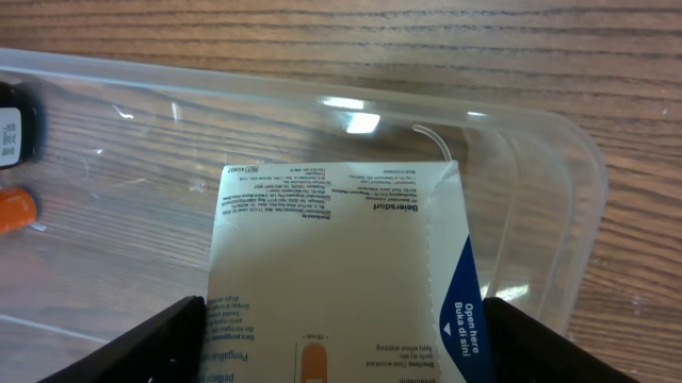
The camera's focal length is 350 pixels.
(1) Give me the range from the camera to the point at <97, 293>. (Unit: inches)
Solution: 9.7
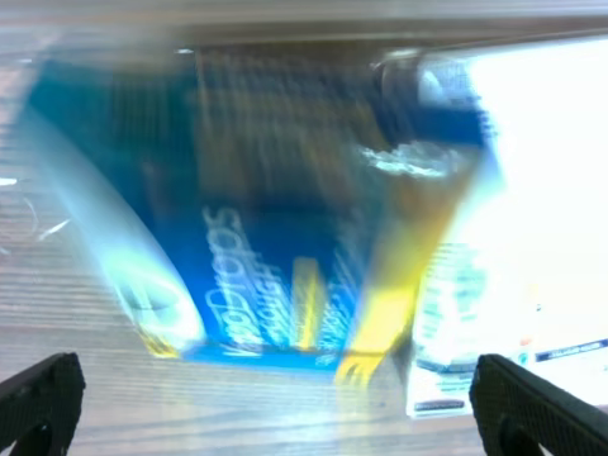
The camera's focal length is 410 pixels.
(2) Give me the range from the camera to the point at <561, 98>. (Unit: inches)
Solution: 5.5
